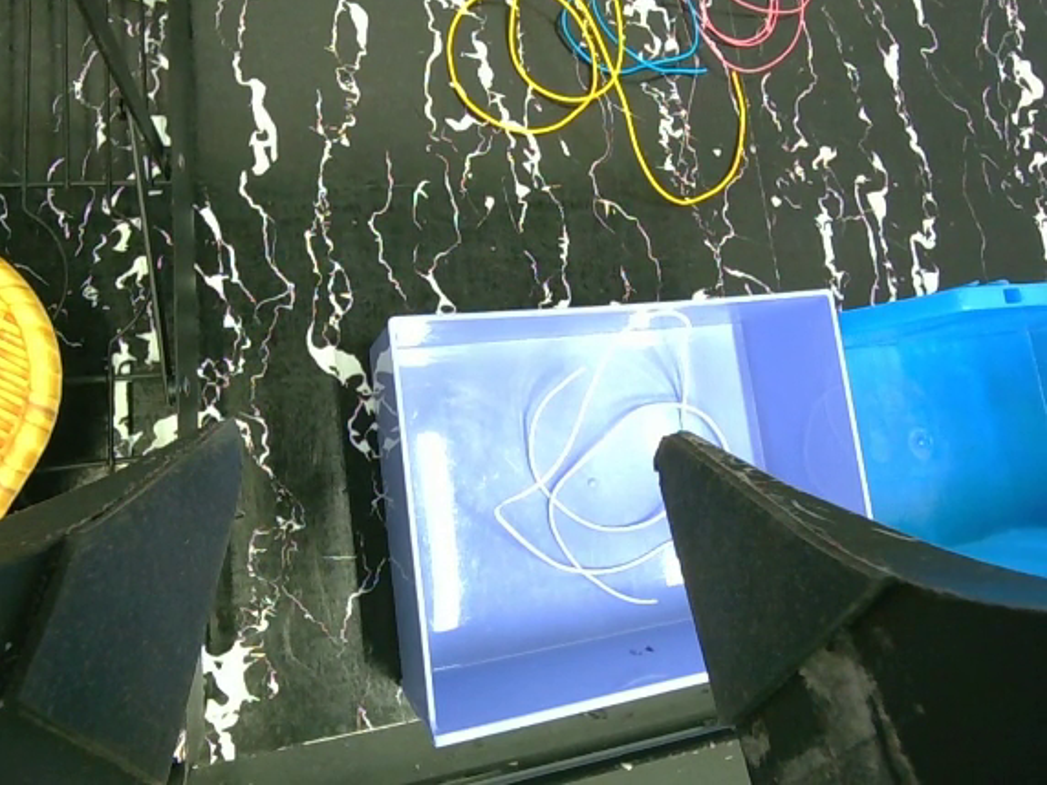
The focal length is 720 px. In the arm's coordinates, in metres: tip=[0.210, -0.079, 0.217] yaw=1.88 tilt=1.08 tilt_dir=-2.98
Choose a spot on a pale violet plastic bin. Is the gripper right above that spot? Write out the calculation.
Pale violet plastic bin: pixel (511, 643)
Where the gripper would land: (346, 470)
Offset right in the picture ≈ 0.083 m
Offset up in the picture ≈ -0.083 m
Picture right, in the arm's axes = (cos(yaw), sin(yaw)) = (cos(1.88), sin(1.88)) = (-0.304, 0.953)
Picture up, in the arm's axes = (-sin(yaw), cos(yaw)) = (-0.953, -0.304)
Move = offset right × picture right + offset up × picture up = 0.083 × (-0.304, 0.953) + (-0.083) × (-0.953, -0.304) = (0.054, 0.104) m
Target = tip + move = (0.210, -0.079) + (0.054, 0.104) = (0.264, 0.025) m
Length of the move = √(0.054² + 0.104²) = 0.117 m
Lined up (within 0.02 m)? 0.117 ≥ 0.02, so no
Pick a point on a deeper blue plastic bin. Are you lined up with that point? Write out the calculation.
Deeper blue plastic bin: pixel (947, 365)
Where the gripper would land: (346, 470)
Offset right in the picture ≈ 0.379 m
Offset up in the picture ≈ 0.072 m
Picture right, in the arm's axes = (cos(yaw), sin(yaw)) = (cos(1.88), sin(1.88)) = (-0.304, 0.953)
Picture up, in the arm's axes = (-sin(yaw), cos(yaw)) = (-0.953, -0.304)
Move = offset right × picture right + offset up × picture up = 0.379 × (-0.304, 0.953) + 0.072 × (-0.953, -0.304) = (-0.184, 0.339) m
Target = tip + move = (0.210, -0.079) + (-0.184, 0.339) = (0.026, 0.260) m
Length of the move = √((-0.184)² + 0.339²) = 0.386 m
Lined up (within 0.02 m)? 0.386 ≥ 0.02, so no
